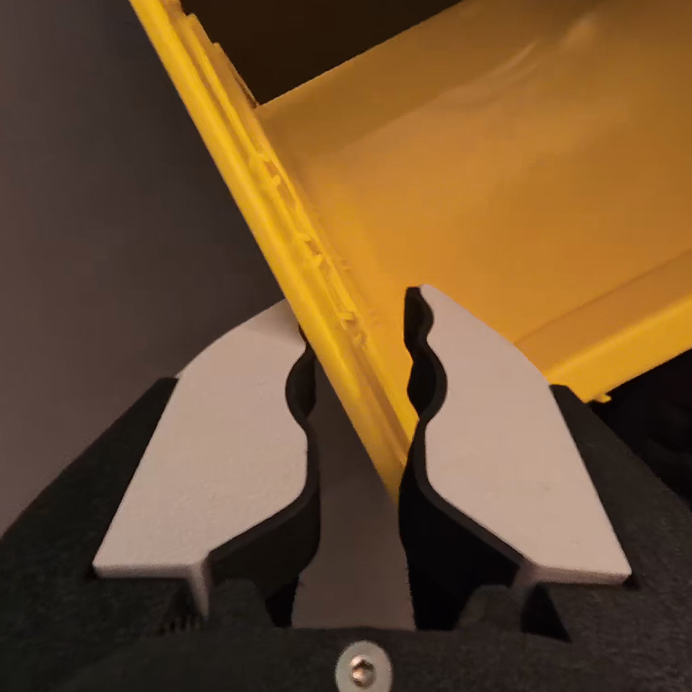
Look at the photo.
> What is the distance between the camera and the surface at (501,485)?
approx. 7.4 centimetres
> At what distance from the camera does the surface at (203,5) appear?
approx. 12.0 centimetres
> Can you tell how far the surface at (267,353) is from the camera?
approx. 10.2 centimetres
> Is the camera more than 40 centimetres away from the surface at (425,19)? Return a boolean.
false
